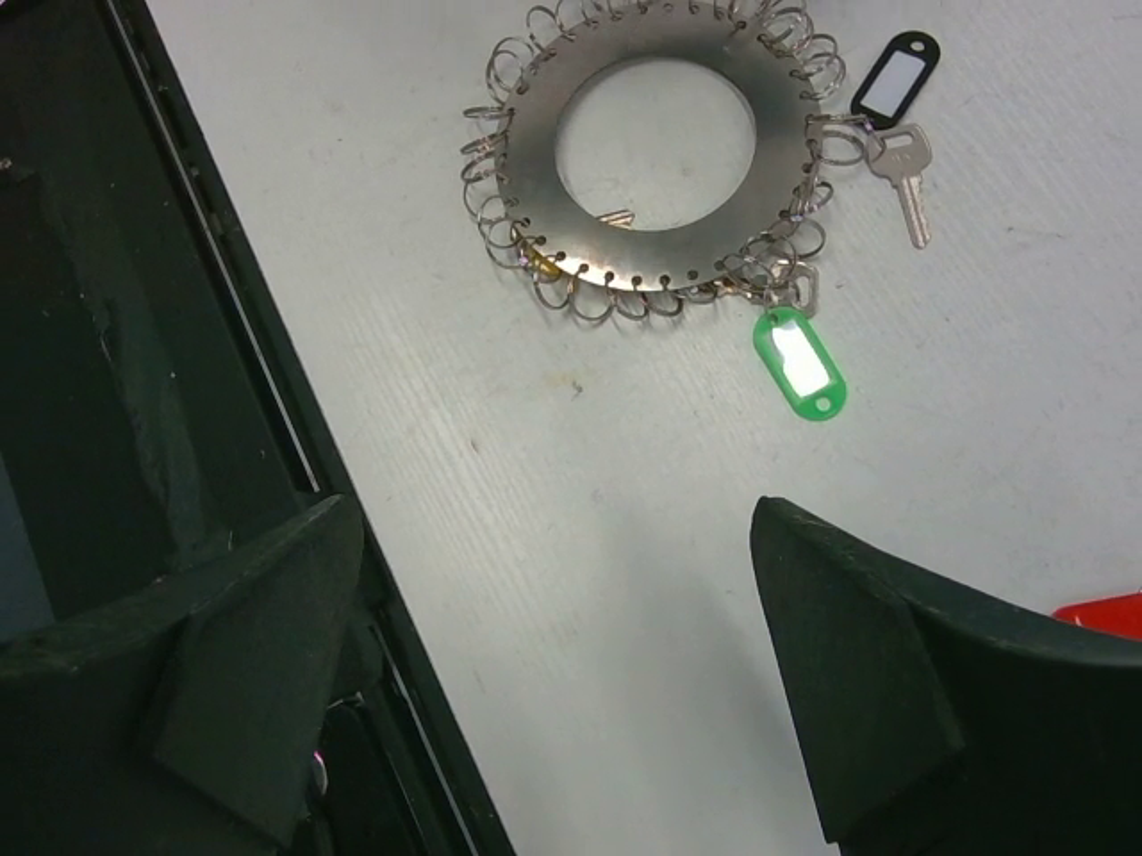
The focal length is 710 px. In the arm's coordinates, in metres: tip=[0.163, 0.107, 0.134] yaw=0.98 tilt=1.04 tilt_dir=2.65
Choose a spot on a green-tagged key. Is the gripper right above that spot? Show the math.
Green-tagged key: pixel (791, 348)
Spot straight below the gripper: (617, 525)
Gap right in the image ≈ 0.071 m
Gap up in the image ≈ 0.070 m
Image right, in the arm's axes = (cos(yaw), sin(yaw)) = (cos(0.98), sin(0.98)) = (0.557, 0.830)
Image up, in the arm's axes = (-sin(yaw), cos(yaw)) = (-0.830, 0.557)
Move = gap right × image right + gap up × image up = 0.071 × (0.557, 0.830) + 0.070 × (-0.830, 0.557) = (-0.019, 0.098) m
New position = tip + move = (0.163, 0.107) + (-0.019, 0.098) = (0.144, 0.205) m
Length of the move = √((-0.019)² + 0.098²) = 0.100 m
Lined up (within 0.02 m)? 0.100 ≥ 0.02, so no
